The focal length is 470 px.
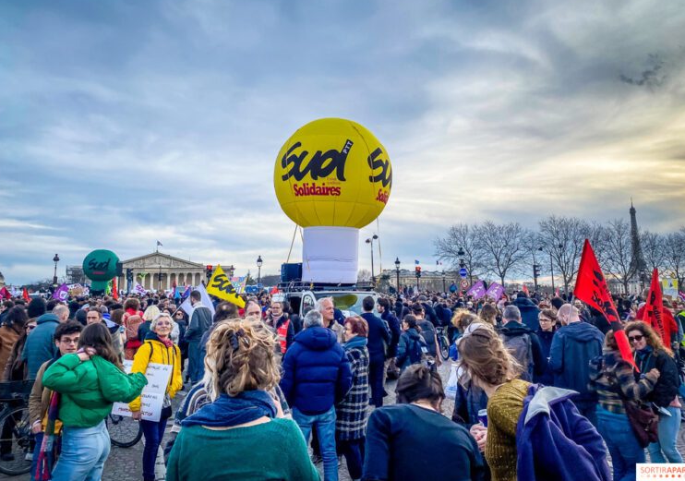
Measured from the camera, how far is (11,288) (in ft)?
144

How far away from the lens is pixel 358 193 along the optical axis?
17491 mm

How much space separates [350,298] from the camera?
14014 millimetres

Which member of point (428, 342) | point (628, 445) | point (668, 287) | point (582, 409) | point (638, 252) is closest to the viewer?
point (628, 445)

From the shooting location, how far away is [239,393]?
220 centimetres

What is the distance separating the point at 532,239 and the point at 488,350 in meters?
57.5

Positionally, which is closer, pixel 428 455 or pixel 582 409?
pixel 428 455

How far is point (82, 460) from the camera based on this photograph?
3.89m

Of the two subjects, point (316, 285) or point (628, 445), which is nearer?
point (628, 445)

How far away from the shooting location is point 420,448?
8.30 ft

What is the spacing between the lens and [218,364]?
7.64 feet

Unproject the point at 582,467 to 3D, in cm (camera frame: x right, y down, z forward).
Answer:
(113, 107, 220)

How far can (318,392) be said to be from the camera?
16.2 ft

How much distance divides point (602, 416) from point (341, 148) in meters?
14.0

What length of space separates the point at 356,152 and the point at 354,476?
13613 millimetres

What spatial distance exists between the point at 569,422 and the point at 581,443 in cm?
11

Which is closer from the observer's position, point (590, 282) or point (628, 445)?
point (628, 445)

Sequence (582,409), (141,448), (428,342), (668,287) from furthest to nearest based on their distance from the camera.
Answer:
(668,287) → (428,342) → (141,448) → (582,409)

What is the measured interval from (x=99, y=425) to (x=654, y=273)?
28.0ft

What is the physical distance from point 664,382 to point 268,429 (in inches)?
169

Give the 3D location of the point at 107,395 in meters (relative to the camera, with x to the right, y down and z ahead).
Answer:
(-1.97, 1.30, 3.91)

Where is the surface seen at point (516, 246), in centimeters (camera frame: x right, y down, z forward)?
(2061, 76, 5537)

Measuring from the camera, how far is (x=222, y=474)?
2068mm
